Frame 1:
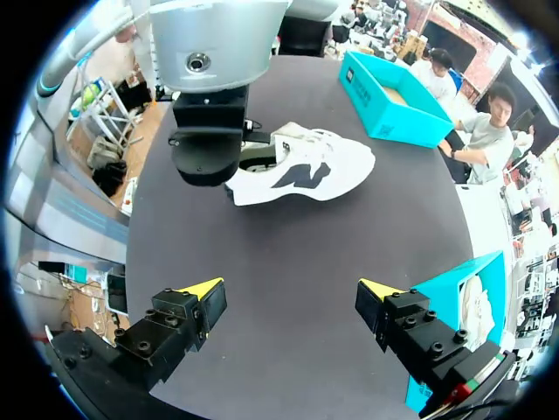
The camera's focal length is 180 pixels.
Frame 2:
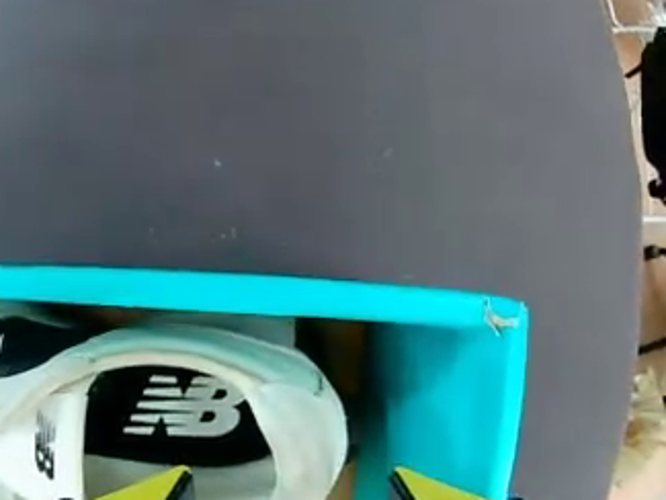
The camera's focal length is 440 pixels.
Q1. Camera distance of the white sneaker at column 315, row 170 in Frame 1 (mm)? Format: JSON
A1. {"value_mm": 296}

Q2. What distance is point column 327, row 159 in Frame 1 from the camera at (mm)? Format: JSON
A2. {"value_mm": 303}

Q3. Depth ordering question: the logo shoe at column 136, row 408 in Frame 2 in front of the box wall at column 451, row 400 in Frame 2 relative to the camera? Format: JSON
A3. {"value": false}

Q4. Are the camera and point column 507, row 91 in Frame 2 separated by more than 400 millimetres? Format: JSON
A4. {"value": false}

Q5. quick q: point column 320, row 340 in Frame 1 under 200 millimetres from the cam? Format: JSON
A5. {"value": false}

